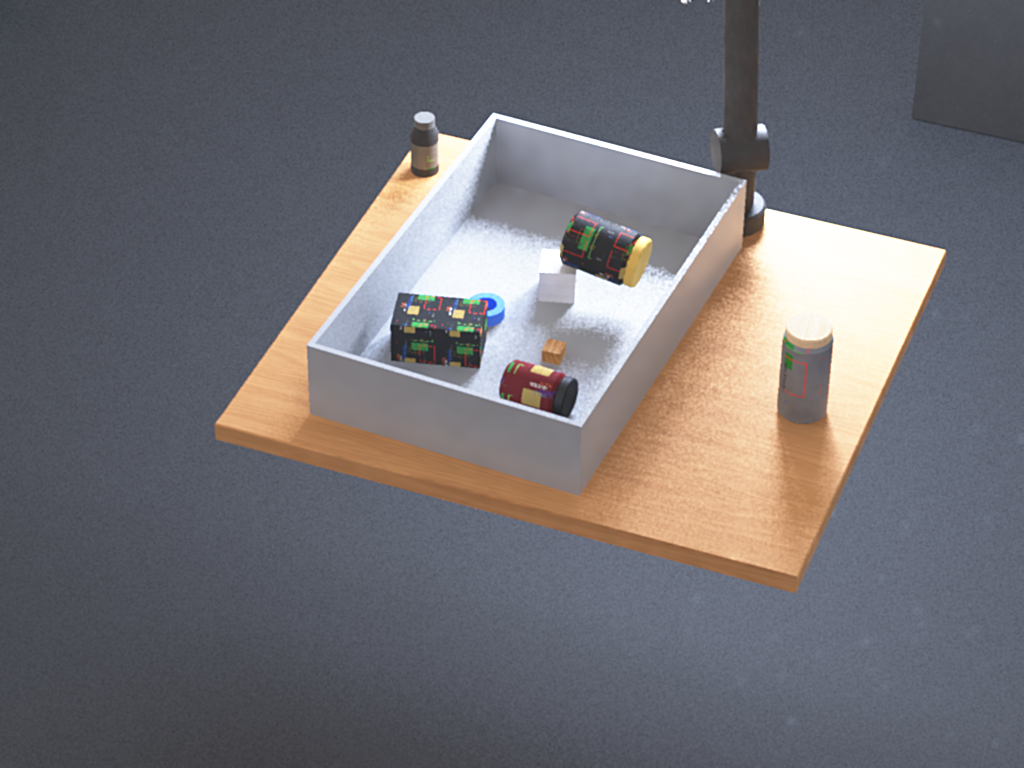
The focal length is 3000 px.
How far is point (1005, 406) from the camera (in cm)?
524.7
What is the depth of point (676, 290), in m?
4.13
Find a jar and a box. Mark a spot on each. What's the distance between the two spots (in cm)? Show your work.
Jar: at (539, 388), depth: about 404.4 cm
Box: at (438, 330), depth: about 412.6 cm
Difference across the image: about 15.9 cm
Depth difference = 412.6 - 404.4 = 8.2 cm
Total distance = sqrt(difference across the image^2 + depth difference^2) = sqrt(15.9^2 + 8.2^2) = 17.9 cm
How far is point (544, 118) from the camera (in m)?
5.92
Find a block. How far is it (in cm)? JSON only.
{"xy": [553, 351], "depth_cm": 416.0}
